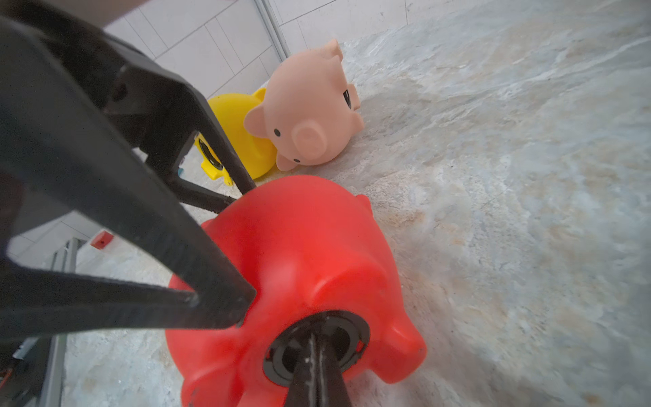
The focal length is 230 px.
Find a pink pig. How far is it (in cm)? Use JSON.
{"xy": [303, 116], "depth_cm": 21.9}
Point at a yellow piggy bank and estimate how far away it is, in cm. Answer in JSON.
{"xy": [231, 106], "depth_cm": 26.4}
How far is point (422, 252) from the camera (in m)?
0.161
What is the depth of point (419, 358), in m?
0.101
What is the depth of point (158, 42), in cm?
55.5
